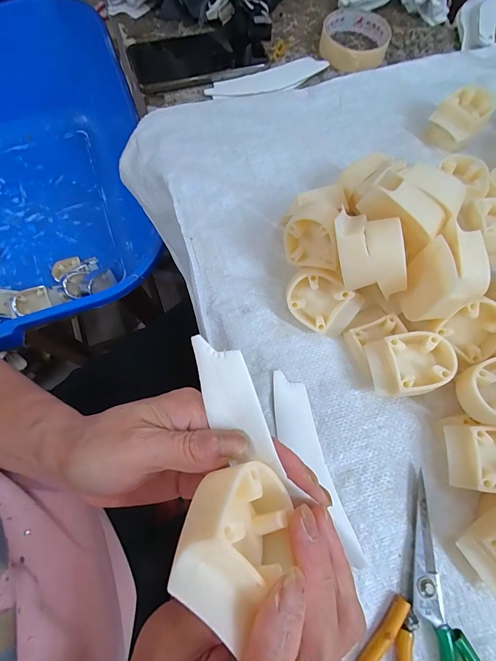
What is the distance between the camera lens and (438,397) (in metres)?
0.30

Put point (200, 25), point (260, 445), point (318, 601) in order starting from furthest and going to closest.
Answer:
point (200, 25)
point (260, 445)
point (318, 601)

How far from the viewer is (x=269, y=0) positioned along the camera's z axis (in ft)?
1.51

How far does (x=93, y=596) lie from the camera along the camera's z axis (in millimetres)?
234

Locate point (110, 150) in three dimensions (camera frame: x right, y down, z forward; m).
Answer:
(-0.272, -0.356, 0.662)

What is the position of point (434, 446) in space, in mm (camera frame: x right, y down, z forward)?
(154, 96, 278)

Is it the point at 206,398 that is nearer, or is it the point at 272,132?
the point at 206,398

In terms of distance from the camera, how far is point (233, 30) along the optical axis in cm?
44.9

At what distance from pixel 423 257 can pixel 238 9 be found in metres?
0.42

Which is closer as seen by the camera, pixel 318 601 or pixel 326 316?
pixel 318 601

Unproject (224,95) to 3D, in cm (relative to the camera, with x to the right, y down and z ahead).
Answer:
(-2.8, -27.8, 39.8)

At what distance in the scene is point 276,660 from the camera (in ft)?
0.35

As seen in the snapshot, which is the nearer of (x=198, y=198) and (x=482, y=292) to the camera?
(x=482, y=292)

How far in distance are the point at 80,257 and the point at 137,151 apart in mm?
314

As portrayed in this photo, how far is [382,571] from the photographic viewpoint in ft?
0.81

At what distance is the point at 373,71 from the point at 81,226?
524 mm

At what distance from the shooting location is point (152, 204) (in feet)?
1.20

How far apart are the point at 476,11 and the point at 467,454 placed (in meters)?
0.57

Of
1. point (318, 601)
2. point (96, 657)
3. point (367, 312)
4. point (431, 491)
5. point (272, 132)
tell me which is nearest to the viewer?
point (318, 601)

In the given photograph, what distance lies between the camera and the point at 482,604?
0.24 meters

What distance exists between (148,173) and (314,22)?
1.132 ft

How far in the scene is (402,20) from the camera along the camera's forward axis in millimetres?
474

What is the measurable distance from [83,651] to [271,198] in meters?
0.40
